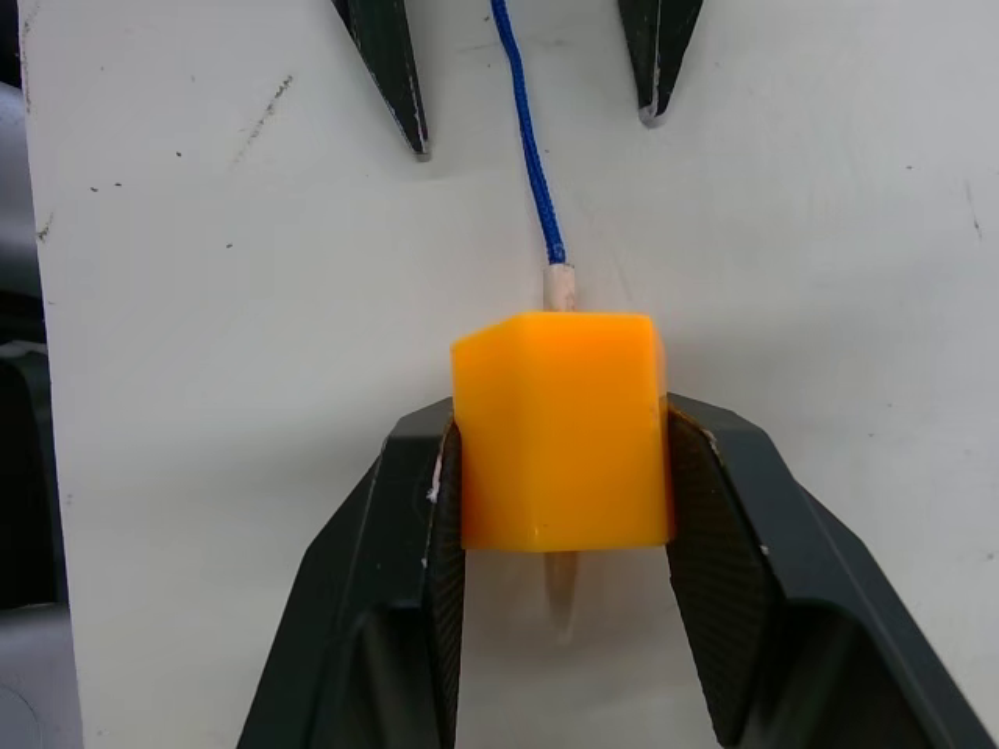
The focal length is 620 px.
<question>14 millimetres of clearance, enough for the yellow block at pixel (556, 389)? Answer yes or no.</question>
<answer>No</answer>
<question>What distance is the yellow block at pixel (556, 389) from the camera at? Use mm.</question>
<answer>77 millimetres</answer>
